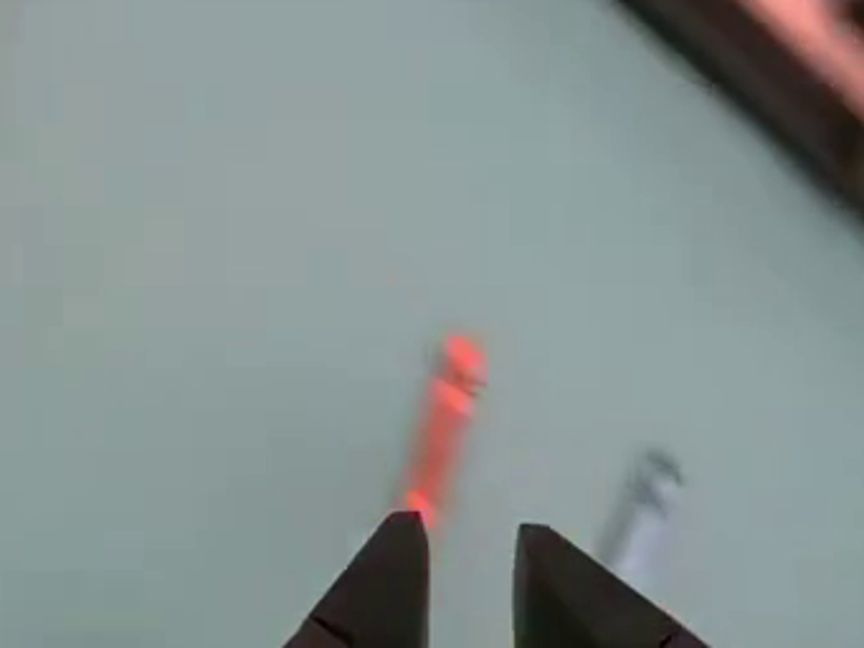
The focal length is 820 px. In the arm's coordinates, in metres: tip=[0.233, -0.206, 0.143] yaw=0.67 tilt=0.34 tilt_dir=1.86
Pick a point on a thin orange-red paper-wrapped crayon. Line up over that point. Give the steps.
Thin orange-red paper-wrapped crayon: at (439, 431)
Where the gripper would land: (380, 461)
Offset right in the picture ~ 0.017 m
Offset up in the picture ~ 0.008 m
Picture right, in the arm's axes = (cos(yaw), sin(yaw)) = (cos(0.67), sin(0.67)) = (0.784, 0.621)
Picture up, in the arm's axes = (-sin(yaw), cos(yaw)) = (-0.621, 0.784)
Move = offset right * picture right + offset up * picture up = 0.017 * (0.784, 0.621) + 0.008 * (-0.621, 0.784) = (0.008, 0.017) m
Target = tip + move = (0.233, -0.206) + (0.008, 0.017) = (0.241, -0.189) m
Distance to move = sqrt(0.008**2 + 0.017**2) = 0.019 m
Lined up before moving (within 0.02 m)? 0.019 < 0.02, so yes
